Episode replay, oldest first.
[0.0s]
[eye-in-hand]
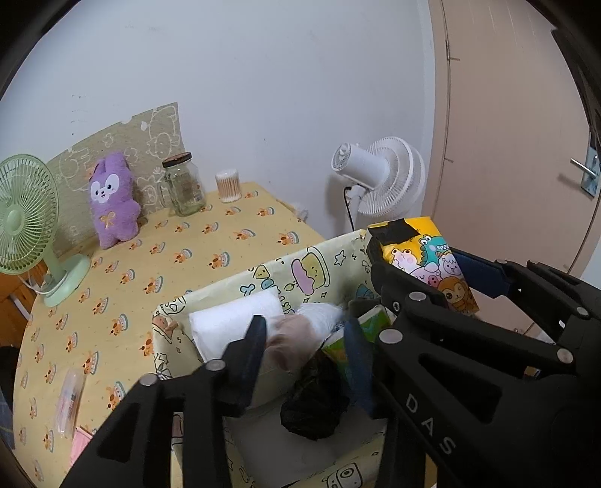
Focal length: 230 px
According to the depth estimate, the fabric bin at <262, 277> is 17.3 centimetres from the camera.
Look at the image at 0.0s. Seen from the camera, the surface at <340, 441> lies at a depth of 14.0 centimetres.
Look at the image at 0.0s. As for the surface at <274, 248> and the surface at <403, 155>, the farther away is the surface at <403, 155>.
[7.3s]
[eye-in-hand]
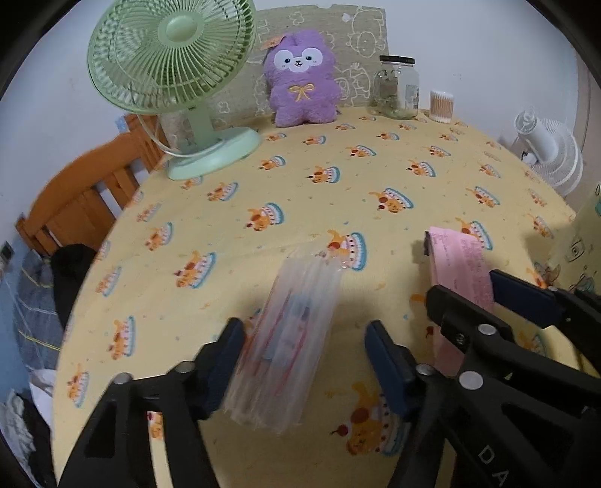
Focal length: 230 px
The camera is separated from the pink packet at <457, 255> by 11.7 centimetres.
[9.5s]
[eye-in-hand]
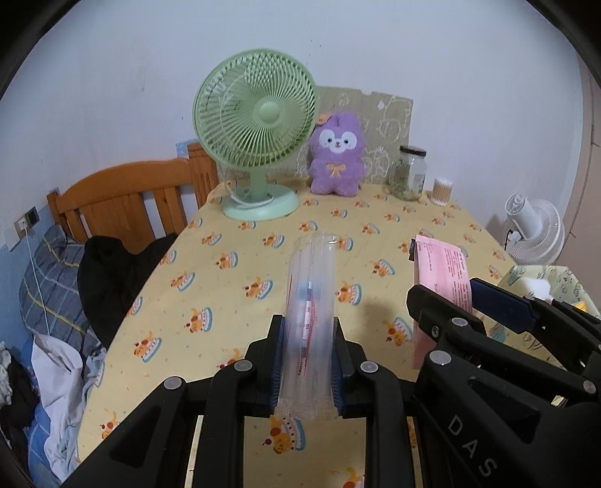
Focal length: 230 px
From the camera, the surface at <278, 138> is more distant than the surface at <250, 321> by 8.0 centimetres.
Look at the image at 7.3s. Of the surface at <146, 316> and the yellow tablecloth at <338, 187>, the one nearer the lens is the surface at <146, 316>.
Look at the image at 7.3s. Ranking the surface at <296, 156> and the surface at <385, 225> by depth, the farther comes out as the surface at <296, 156>.
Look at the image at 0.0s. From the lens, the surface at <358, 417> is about 15.3 centimetres away.
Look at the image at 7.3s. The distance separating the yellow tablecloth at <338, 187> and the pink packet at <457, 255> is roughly 13.6 centimetres.
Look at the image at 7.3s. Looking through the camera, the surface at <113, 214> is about 53.9 centimetres away.
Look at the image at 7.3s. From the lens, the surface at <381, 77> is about 32.2 centimetres away.
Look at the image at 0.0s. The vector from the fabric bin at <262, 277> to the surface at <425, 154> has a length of 108.9 centimetres.
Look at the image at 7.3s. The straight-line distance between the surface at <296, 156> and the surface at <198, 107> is 17.9 centimetres.
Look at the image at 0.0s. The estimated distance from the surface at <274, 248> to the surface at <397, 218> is 43.8 centimetres.
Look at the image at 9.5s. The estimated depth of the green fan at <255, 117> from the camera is 28.7 centimetres.
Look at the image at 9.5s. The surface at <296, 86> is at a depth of 29.6 centimetres.
